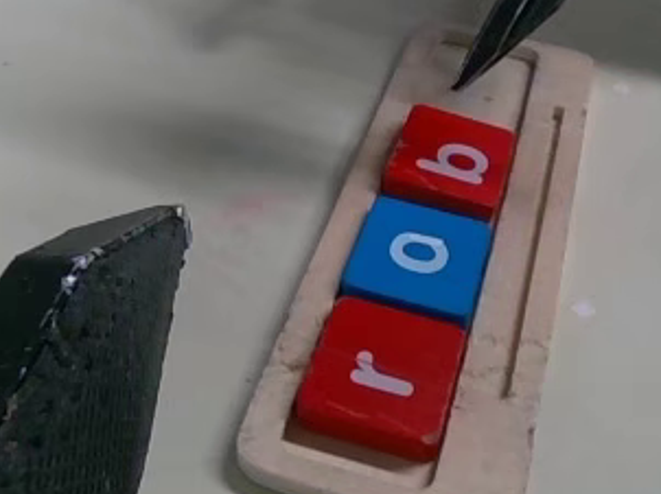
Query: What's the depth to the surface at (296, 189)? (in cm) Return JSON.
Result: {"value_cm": 23.8}
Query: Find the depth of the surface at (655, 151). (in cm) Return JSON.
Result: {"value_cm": 25.6}
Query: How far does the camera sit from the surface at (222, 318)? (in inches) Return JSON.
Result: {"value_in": 8.3}
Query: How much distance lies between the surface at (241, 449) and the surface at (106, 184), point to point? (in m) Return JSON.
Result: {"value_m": 0.089}
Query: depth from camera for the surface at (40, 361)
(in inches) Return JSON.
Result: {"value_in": 2.7}
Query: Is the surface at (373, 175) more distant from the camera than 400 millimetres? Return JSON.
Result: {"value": false}
